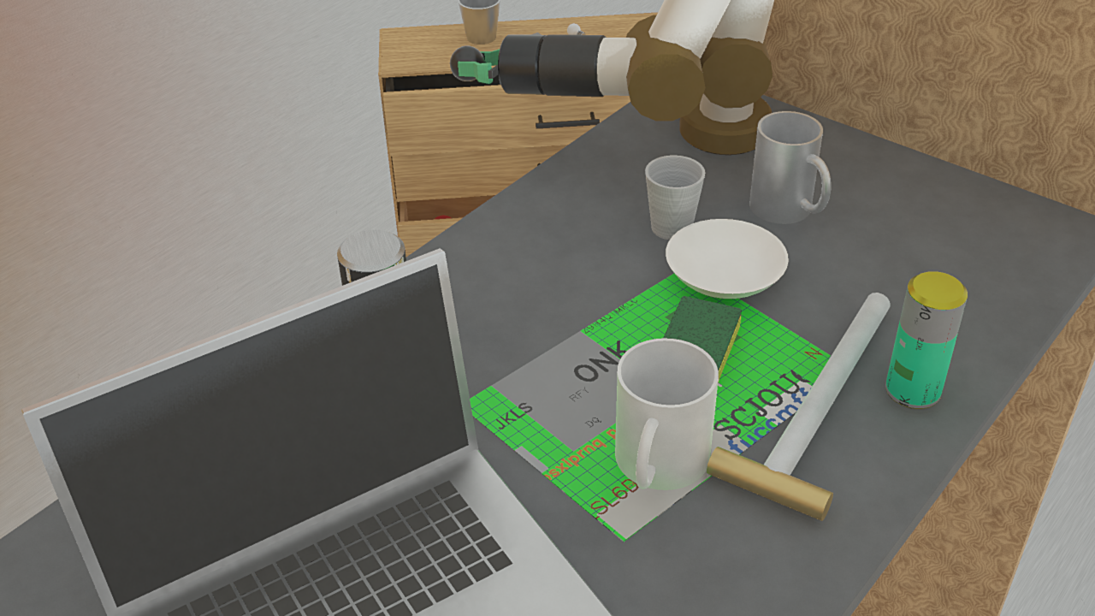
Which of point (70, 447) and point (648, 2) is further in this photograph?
point (648, 2)

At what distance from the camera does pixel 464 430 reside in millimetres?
1114

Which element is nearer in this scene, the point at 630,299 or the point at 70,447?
the point at 70,447

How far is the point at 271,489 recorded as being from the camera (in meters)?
1.026

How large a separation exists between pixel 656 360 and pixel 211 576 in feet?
1.414

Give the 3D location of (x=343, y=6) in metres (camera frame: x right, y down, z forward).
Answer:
(-0.648, -0.958, 3.876)

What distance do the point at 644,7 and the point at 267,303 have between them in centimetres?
170.8

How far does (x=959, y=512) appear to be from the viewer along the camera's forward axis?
1.800 m

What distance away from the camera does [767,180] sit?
138.3cm

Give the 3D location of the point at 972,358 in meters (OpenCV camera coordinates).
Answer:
(0.429, 0.051, 1.232)

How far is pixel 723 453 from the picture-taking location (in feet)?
3.612

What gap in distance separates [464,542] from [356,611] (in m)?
0.109

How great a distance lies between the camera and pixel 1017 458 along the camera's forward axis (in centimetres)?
167.5

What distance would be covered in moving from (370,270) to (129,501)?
323 mm

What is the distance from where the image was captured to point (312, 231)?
2963 mm

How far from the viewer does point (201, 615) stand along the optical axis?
99.6 centimetres

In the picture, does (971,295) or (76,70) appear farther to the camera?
(76,70)
